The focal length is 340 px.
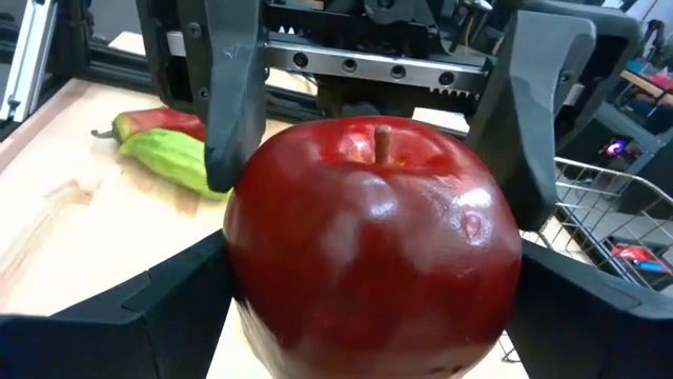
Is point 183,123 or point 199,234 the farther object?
point 183,123

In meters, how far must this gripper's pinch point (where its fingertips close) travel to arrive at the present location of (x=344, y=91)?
0.08

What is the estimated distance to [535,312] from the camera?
3.17 inches

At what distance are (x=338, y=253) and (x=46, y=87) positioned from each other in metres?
0.50

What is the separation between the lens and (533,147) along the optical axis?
0.290 feet

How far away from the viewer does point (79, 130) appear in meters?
0.37

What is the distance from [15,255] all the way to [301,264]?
0.976 feet

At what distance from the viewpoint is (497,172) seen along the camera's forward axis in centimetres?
10.1

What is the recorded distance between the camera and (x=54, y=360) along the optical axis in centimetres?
4.2

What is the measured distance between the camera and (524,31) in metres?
0.11

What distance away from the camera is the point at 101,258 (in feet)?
0.89

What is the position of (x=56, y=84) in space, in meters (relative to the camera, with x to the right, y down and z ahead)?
(-0.339, -0.124, 0.412)

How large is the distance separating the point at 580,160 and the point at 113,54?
10.713 ft

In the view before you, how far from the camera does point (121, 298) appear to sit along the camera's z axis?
0.06 metres

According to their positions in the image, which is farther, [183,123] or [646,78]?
[646,78]

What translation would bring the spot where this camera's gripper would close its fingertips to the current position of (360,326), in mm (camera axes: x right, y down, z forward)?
(-6, 9, -42)

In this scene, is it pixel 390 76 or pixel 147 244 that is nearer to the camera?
pixel 390 76

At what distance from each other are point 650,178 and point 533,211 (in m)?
3.40

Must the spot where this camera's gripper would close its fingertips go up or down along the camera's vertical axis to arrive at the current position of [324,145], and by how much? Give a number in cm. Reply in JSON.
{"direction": "up", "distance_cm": 2.8}

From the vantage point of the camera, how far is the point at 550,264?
0.08 meters

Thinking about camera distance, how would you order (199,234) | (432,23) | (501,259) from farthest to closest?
(199,234), (432,23), (501,259)

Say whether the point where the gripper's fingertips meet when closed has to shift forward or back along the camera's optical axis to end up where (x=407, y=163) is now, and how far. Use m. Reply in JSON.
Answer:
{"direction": "back", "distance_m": 0.030}

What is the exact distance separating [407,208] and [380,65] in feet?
0.29

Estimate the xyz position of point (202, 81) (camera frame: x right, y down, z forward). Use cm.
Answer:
(-5.3, -4.2, 13.5)

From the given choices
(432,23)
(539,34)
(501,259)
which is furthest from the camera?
(432,23)

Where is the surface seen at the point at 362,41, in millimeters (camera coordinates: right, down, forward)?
(11, -60, 141)

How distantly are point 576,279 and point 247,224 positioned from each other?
7.1 cm
